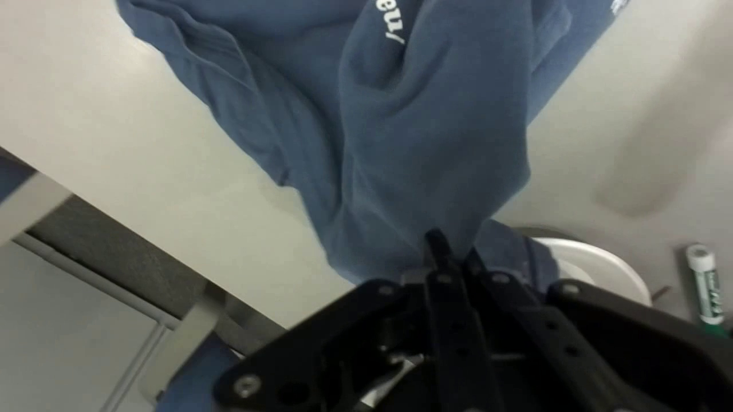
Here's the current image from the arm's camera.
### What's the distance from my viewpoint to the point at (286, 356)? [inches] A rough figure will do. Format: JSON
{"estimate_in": 4}

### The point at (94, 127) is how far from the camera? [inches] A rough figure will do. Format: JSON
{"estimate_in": 15}

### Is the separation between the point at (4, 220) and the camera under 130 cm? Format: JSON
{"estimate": true}

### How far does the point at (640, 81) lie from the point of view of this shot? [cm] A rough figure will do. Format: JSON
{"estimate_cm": 31}

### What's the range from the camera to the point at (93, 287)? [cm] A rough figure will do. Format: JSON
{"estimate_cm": 176}

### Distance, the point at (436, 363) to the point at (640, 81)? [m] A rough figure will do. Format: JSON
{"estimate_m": 0.31}

